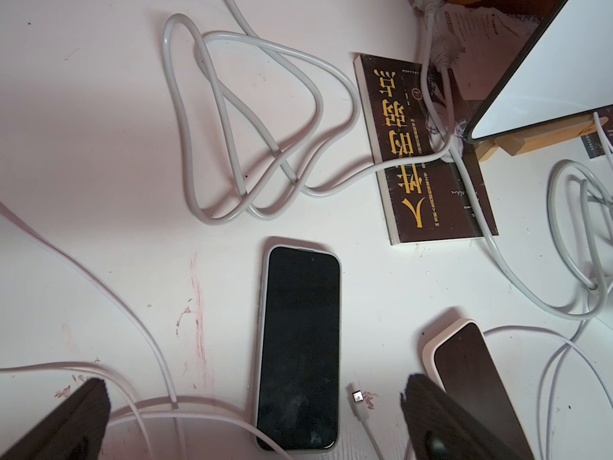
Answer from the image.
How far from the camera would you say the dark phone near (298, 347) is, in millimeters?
259 mm
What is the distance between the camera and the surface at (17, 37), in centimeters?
20.8 cm
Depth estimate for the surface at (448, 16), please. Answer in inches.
17.8 in
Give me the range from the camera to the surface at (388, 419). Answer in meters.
0.295 m
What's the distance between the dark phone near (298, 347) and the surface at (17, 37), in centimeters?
33.2 cm
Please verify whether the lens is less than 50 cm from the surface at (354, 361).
yes
